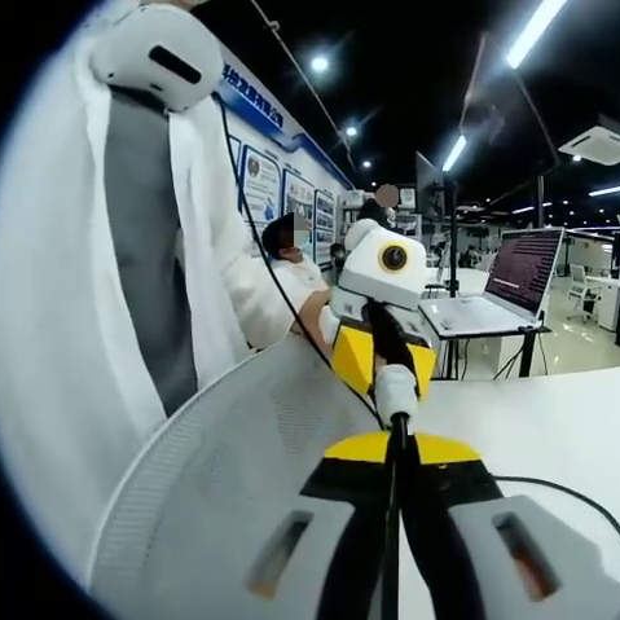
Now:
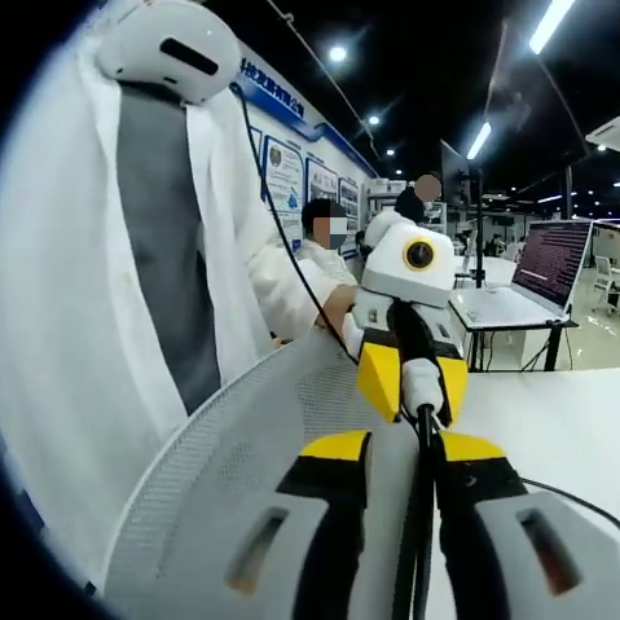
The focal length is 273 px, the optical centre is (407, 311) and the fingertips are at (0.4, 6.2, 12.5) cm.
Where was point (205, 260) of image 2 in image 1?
[183, 266]
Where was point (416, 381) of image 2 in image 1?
[391, 387]
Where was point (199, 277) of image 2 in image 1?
[177, 282]
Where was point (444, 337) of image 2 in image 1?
[414, 331]
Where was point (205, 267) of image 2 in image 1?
[183, 272]
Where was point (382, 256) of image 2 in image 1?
[359, 258]
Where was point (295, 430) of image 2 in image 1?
[272, 433]
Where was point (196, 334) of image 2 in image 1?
[173, 336]
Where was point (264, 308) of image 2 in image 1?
[240, 316]
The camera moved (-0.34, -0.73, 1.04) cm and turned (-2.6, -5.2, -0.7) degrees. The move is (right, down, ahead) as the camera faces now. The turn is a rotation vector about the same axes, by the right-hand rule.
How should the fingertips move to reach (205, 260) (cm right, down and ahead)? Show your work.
Match in image 1: (183, 266)
Lens distortion: too large to triangulate
Depth: about 18.8 cm
Right of the camera: about -17.7 cm
Down from the camera: about -4.5 cm
Offset = (right, down, depth) - fingertips = (-17.7, -4.5, 18.8) - (0.4, 6.2, 12.5) = (-18.1, -10.7, 6.3) cm
Between the fingers? no
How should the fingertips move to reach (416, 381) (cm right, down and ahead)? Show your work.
Match in image 1: (391, 387)
Lens distortion: small
Without the rotation = (391, 387) rotated by (2.6, 5.2, 0.7) degrees = (415, 374)
Parallax in y = 374 - 381 = -7 px, too small to triangulate
Depth: about 15.6 cm
Right of the camera = (x - centre x) * depth / focal length = (416 - 407) * 15.6 / 273 = 0.5 cm
Down from the camera = (y - centre y) * depth / focal length = (381 - 311) * 15.6 / 273 = 4.0 cm
Offset = (right, down, depth) - fingertips = (0.5, 4.0, 15.6) - (0.4, 6.2, 12.5) = (0.1, -2.2, 3.1) cm
Between the fingers? no
